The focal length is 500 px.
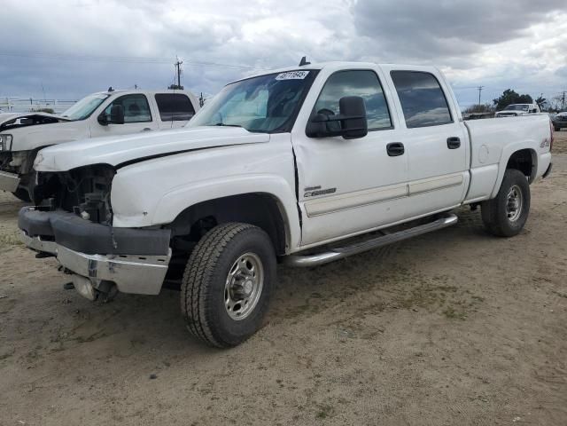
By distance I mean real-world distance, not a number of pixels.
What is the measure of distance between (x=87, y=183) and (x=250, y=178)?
1159 mm

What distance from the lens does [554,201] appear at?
838 centimetres

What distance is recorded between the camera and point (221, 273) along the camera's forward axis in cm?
321

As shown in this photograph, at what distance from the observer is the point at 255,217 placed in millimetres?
3857

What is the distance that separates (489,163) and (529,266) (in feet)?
3.94

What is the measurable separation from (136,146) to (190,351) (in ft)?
4.80

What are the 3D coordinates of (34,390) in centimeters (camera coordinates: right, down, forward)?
(-153, 109, 305)

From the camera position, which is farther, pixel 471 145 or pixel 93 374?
pixel 471 145

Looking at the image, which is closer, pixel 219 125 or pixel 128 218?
pixel 128 218

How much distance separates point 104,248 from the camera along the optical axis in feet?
9.85

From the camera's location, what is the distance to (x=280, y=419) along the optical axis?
271 centimetres

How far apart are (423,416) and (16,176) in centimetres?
746

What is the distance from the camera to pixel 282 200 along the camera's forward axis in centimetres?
359

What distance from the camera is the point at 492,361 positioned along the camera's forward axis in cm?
323

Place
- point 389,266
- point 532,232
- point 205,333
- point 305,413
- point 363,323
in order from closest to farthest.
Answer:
1. point 305,413
2. point 205,333
3. point 363,323
4. point 389,266
5. point 532,232

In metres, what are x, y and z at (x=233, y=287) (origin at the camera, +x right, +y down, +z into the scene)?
(-0.35, 0.51, 3.46)

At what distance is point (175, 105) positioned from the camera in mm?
9883

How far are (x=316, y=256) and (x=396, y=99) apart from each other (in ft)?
5.66

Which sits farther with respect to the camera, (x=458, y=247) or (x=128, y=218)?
(x=458, y=247)

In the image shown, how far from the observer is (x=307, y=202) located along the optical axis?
3803mm

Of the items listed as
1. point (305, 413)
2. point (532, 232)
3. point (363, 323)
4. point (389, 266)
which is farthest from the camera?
point (532, 232)

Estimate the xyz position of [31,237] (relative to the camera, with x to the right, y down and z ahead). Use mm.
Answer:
(-1818, 176, 3602)

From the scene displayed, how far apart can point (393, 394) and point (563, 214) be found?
19.0ft
